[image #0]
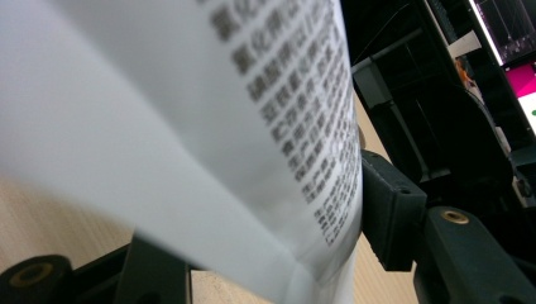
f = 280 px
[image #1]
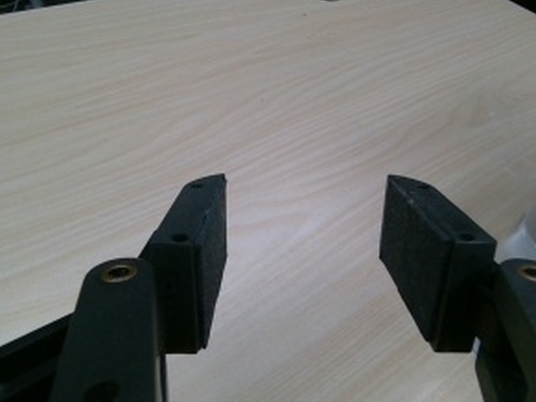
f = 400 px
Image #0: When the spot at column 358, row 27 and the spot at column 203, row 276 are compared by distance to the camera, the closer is the spot at column 203, row 276.
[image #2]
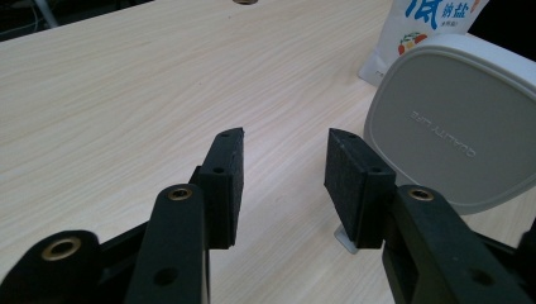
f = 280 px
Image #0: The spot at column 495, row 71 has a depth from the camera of one hundred eighty-two centimetres.
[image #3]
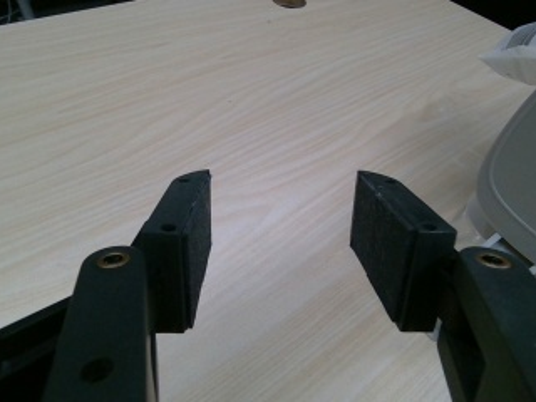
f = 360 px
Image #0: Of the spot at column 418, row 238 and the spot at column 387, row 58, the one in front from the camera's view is the spot at column 418, row 238.
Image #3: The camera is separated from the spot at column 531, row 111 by fourteen centimetres.
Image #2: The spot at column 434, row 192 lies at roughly seven centimetres from the camera.
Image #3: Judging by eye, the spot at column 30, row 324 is seven centimetres from the camera.
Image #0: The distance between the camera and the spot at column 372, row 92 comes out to one hundred sixty-one centimetres.
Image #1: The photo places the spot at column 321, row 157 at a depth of thirty-two centimetres.
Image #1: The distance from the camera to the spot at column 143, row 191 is twenty-eight centimetres.
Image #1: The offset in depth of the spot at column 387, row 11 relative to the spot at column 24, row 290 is twenty-eight centimetres.
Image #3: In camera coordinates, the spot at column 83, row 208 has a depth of twenty-six centimetres.
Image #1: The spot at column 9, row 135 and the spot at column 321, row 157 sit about twenty-four centimetres from each other.
